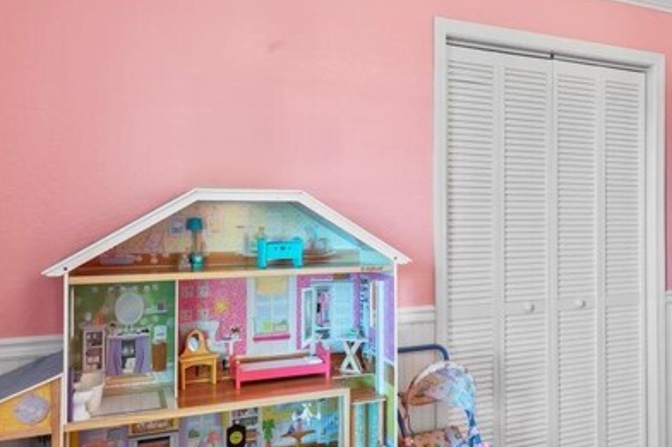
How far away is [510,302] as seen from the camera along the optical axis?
2.80 metres

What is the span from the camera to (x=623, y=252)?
306 cm

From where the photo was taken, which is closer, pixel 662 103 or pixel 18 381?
pixel 18 381

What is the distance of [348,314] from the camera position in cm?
238

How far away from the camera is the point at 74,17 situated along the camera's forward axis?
6.90 ft

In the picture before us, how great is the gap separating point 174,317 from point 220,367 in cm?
26

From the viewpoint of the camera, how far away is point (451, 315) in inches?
105

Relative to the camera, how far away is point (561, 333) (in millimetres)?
2918

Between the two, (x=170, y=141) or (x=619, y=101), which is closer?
(x=170, y=141)

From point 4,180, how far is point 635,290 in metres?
2.85

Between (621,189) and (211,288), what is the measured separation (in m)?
2.11

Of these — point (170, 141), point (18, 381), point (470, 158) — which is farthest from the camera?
point (470, 158)

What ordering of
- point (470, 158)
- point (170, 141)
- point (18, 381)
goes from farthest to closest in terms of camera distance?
point (470, 158)
point (170, 141)
point (18, 381)

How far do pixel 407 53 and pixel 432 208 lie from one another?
2.16 feet

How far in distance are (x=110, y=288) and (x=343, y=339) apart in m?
0.82

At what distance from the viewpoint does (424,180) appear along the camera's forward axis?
2574 mm

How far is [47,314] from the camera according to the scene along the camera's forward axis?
207 cm

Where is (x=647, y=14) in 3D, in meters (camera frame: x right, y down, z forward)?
(1.63, -1.09, 3.06)

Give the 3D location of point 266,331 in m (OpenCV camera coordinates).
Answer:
(-0.25, 0.39, 2.28)

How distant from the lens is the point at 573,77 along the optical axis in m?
2.91

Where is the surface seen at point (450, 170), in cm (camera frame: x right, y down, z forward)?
(51, -24, 267)

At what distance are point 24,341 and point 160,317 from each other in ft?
1.32

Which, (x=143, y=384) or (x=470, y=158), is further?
(x=470, y=158)
